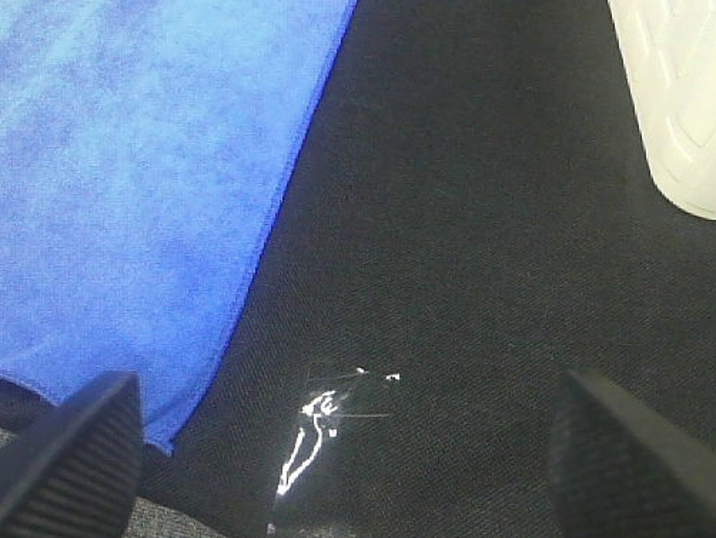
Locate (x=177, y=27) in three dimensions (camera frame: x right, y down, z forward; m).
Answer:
(-0.125, -0.167, 0.487)

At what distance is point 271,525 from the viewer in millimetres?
322

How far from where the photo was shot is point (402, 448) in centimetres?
34.2

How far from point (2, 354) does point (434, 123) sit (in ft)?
0.920

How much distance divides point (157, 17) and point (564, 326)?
341mm

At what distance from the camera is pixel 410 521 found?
32.6cm

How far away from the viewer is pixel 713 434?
0.355 metres

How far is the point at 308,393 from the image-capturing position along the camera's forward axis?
1.160ft

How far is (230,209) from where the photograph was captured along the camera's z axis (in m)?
0.408

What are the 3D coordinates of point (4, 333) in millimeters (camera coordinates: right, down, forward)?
(-177, 32, 360)

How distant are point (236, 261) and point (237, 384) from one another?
71mm

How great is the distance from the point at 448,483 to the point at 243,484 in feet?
0.308

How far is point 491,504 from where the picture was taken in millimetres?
331

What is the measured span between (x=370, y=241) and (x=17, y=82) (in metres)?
0.254

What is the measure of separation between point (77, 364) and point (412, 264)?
0.593 ft

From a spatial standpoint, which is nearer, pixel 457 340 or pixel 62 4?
pixel 457 340

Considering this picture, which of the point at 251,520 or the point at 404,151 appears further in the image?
the point at 404,151

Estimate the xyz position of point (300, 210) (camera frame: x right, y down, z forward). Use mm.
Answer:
(-34, -34, 412)

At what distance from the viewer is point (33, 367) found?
0.350 m

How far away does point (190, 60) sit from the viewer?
47.1 centimetres
